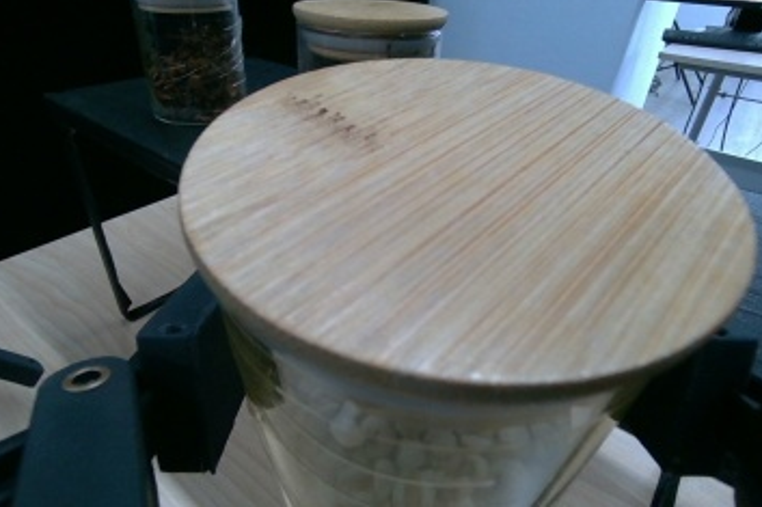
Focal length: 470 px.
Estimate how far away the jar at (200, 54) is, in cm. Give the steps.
True size ≈ 6.0 cm
Edge pixels: (143, 59), (240, 51)
Size in the image = √((240 - 143)² + (59 - 51)²) = 97 px
Depth = focal length · true size / size in the image = 470 · 6.0 / 97 = 29.1 cm
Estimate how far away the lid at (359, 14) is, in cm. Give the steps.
True size ≈ 6.2 cm
Edge pixels: (294, 12), (445, 18)
Size in the image = √((445 - 294)² + (18 - 12)²) = 151 px
Depth = focal length · true size / size in the image = 470 · 6.2 / 151 = 19.3 cm
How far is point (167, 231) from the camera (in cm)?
59.5
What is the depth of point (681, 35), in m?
1.377
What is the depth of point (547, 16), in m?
1.549
